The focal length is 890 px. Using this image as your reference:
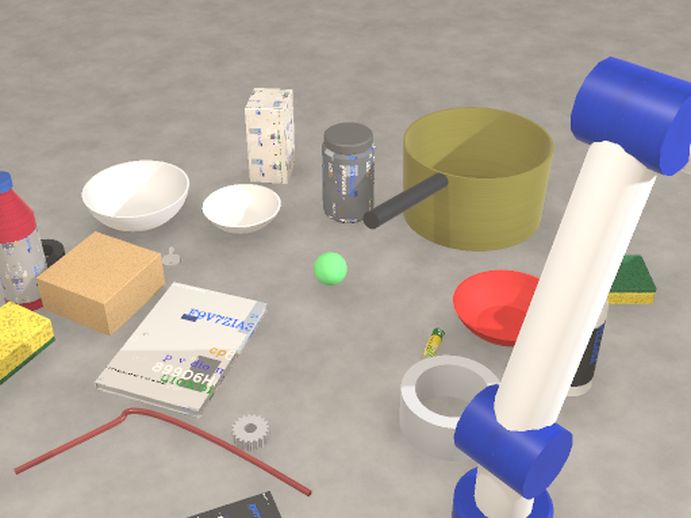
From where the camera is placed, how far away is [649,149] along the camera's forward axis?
2.131ft

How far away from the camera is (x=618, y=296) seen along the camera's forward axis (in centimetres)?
111.1

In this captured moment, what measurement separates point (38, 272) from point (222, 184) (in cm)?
35.1

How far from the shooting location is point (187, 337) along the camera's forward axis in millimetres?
1051

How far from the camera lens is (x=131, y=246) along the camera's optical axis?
112.8 cm

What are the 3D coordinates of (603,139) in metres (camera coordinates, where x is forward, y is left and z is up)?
(0.677, -0.193, 0.089)

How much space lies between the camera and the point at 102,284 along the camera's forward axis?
1066 millimetres

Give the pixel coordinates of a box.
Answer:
(271,135)

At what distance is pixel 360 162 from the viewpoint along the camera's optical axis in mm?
1199

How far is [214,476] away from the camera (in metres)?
0.90

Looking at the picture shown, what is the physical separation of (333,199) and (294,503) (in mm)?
487

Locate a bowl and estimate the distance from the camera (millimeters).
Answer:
(241, 207), 1286 millimeters

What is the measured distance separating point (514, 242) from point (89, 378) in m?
0.58

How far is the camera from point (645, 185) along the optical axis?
2.236ft

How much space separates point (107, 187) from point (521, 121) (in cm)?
60.8

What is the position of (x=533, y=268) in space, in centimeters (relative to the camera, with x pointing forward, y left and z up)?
(117.8, -24.4, -1.2)
